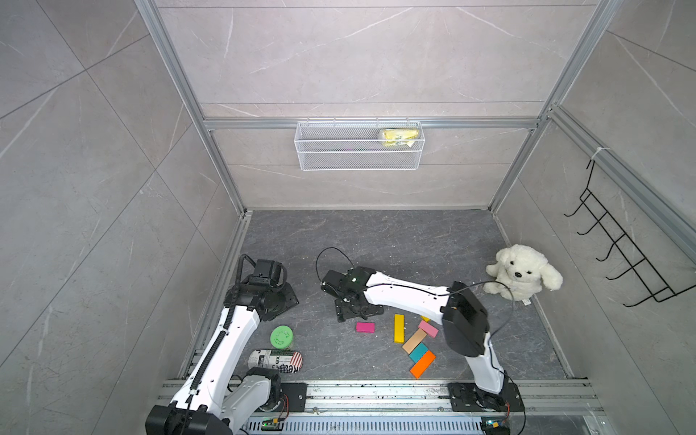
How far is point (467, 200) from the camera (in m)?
1.241
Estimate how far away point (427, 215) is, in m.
1.213
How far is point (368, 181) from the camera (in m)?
1.151
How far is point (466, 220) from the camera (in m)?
1.195
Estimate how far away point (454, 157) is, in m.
1.064
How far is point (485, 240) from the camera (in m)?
1.118
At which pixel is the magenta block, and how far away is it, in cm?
(364, 327), 87.4 cm
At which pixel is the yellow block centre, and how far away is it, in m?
(398, 323), 0.878 m
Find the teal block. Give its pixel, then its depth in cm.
(420, 351), 82.3 cm
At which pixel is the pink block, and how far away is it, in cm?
(425, 326), 87.5 cm
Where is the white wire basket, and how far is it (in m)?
(378, 147), 0.908 m
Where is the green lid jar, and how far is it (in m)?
(281, 336), 0.820 m
